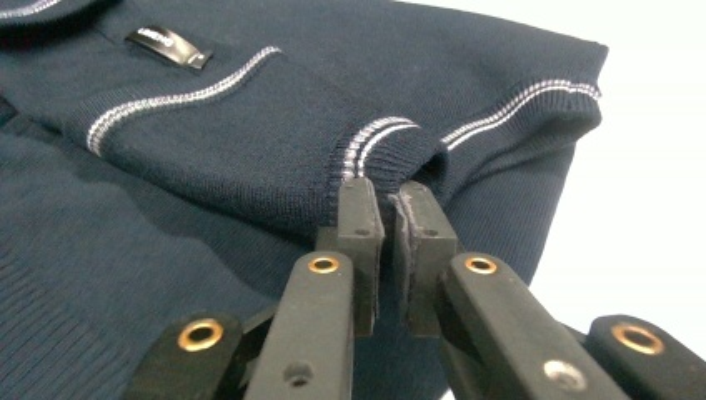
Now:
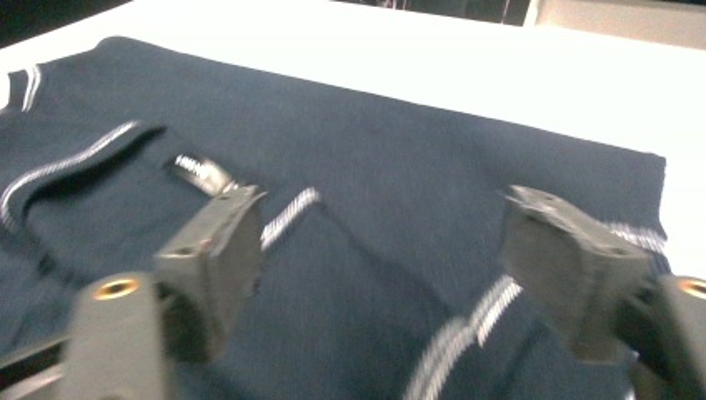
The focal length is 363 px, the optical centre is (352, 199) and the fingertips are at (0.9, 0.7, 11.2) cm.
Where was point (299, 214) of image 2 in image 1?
[262, 61]
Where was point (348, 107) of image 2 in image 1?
[320, 1]
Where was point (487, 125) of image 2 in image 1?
[448, 14]
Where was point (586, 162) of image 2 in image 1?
[534, 43]
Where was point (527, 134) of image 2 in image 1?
[486, 20]
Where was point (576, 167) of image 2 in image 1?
[525, 46]
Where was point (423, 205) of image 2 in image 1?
[386, 80]
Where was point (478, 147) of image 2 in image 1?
[440, 30]
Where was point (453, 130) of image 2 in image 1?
[418, 18]
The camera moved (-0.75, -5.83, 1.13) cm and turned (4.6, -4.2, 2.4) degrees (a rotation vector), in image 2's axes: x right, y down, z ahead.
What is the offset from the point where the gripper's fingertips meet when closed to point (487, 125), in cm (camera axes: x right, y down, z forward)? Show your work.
Match in image 1: (448, 14)
Lens distortion: small
Corrected for the turn = (448, 14) rotated by (-4.6, 4.2, -2.4) degrees = (466, 42)
Parallax in y = 42 − 125 = -83 px
Pixels from centre = 42 − 199 = -157 px
Depth = (focal length × move down − pixels from centre × move ahead) / parallax = (363 × (-5.83) − (-157) × 1.13) / (-83) = (-2116.29 − (-177.41)) / (-83) = -1938.88 / (-83) = 23.4 cm
Right of the camera = (x − centre x) × depth / focal length = (487 − 352) × 23.4 / 363 = 8.7 cm
Down from the camera = (y − centre y) × depth / focal length = (125 − 199) × 23.4 / 363 = -4.8 cm
Offset = (right, down, depth) − fingertips = (8.7, -4.8, 23.4) − (0.9, 0.7, 11.2) = (7.8, -5.5, 12.2) cm
Between the fingers? no
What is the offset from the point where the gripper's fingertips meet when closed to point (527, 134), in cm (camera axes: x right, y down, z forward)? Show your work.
Match in image 1: (486, 20)
Lens distortion: small
Corrected for the turn = (486, 20) rotated by (-4.6, 4.2, -2.4) degrees = (505, 44)
Parallax in y = 44 − 134 = -90 px
Pixels from centre = 44 − 199 = -155 px
Depth = (focal length × move down − pixels from centre × move ahead) / parallax = (363 × (-5.83) − (-155) × 1.13) / (-90) = (-2116.29 − (-175.15)) / (-90) = -1941.14 / (-90) = 21.6 cm
Right of the camera = (x − centre x) × depth / focal length = (527 − 352) × 21.6 / 363 = 10.4 cm
Down from the camera = (y − centre y) × depth / focal length = (134 − 199) × 21.6 / 363 = -3.9 cm
Offset = (right, down, depth) − fingertips = (10.4, -3.9, 21.6) − (0.9, 0.7, 11.2) = (9.5, -4.6, 10.4) cm
Between the fingers? no
